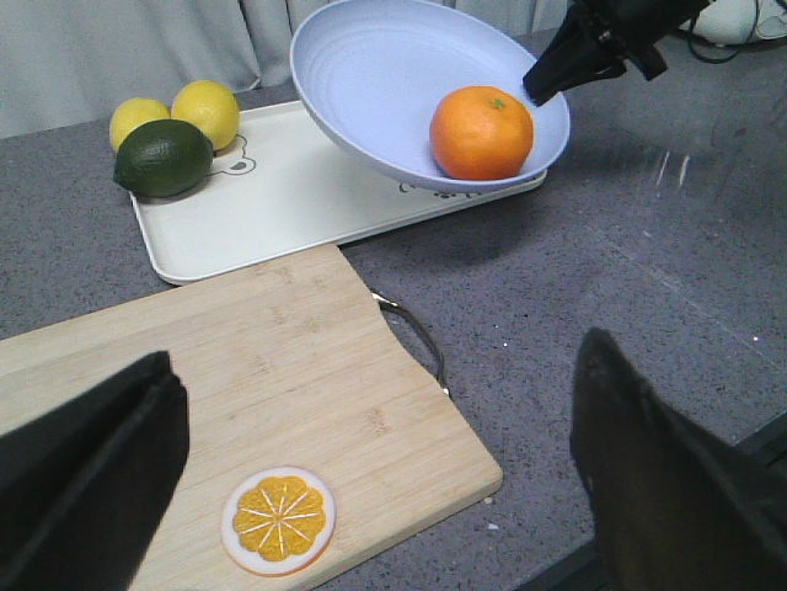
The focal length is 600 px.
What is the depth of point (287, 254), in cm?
48.5
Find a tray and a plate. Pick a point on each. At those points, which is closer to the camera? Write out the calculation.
Tray: at (284, 196), depth ~ 57.4 cm
Plate: at (369, 86), depth ~ 49.5 cm
Comparison: 49.5 < 57.4
Answer: plate
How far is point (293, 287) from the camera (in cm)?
45.6
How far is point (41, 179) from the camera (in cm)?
59.6
